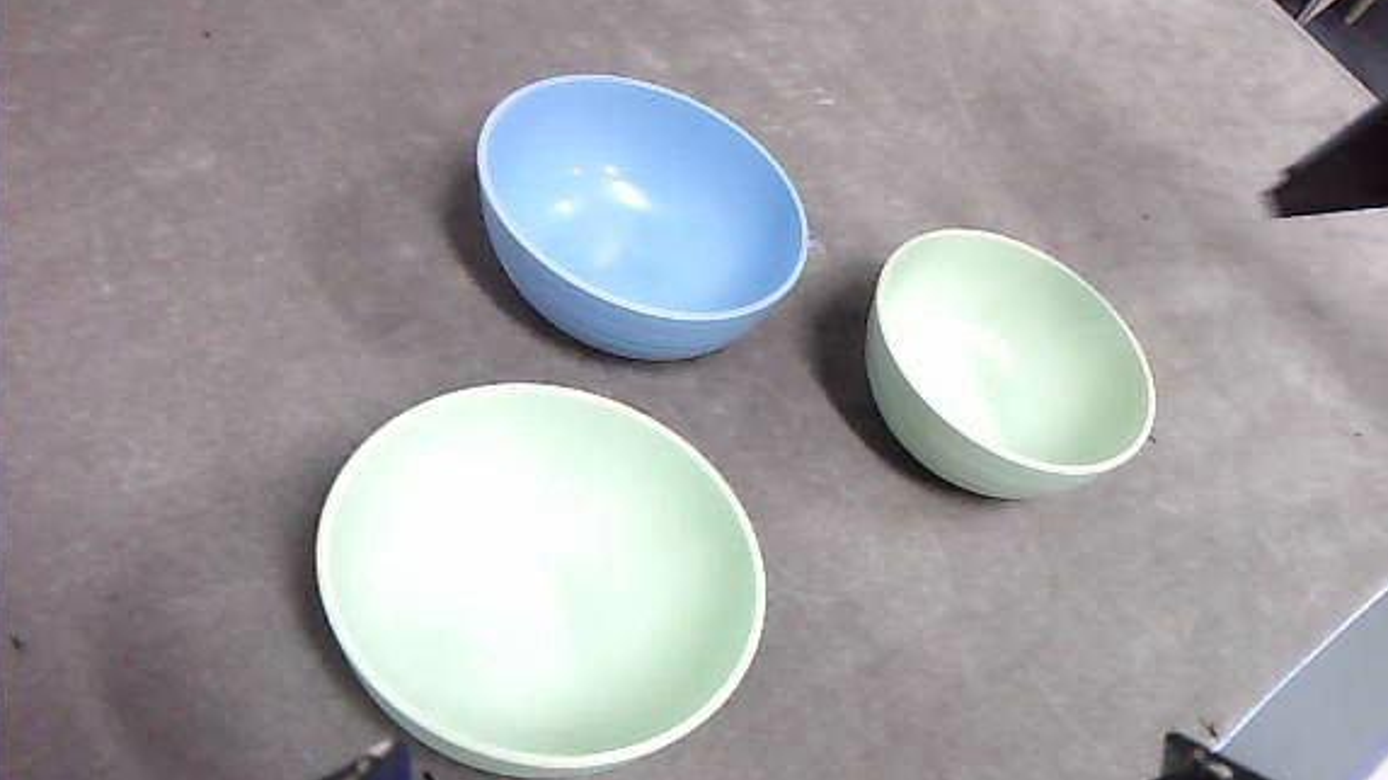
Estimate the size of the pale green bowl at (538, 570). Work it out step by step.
True size ≈ 13.8 cm
Opposite edges: (318, 580), (764, 580)
Size in pixels = 764 − 318 = 446 px
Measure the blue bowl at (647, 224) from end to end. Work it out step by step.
True size ≈ 13.5 cm
Opposite edges: (514, 92), (746, 325)
Size in pixels = √((746 − 514)² + (325 − 92)²) = 329 px
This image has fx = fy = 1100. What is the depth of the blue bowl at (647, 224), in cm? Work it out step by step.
Depth = focal length × true size / size in pixels = 1100 × 13.5 / 329 = 45.1 cm
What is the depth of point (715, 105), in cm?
58.7
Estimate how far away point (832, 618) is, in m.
0.436
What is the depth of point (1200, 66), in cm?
81.9
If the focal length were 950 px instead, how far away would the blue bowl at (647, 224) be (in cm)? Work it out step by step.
Depth = focal length × true size / size in pixels = 950 × 13.5 / 329 = 39.0 cm
